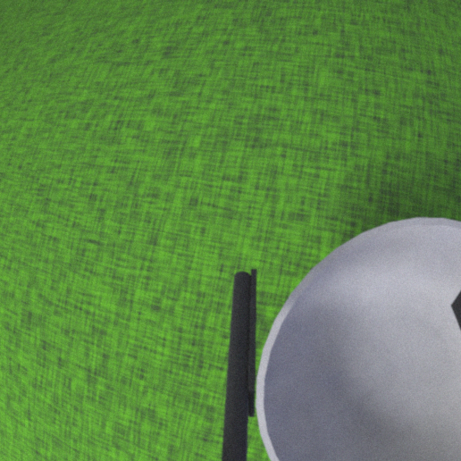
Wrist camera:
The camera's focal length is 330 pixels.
| distance, fingertips to the bowl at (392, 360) | 6.2 cm |
| distance from fingertips to the point at (176, 349) | 11.0 cm |
| the point at (177, 200) distance along gripper axis | 7.9 cm |
| the point at (177, 200) lateral position vs fingertips | left 8.7 cm |
| measured fingertip distance to the point at (366, 184) | 7.6 cm |
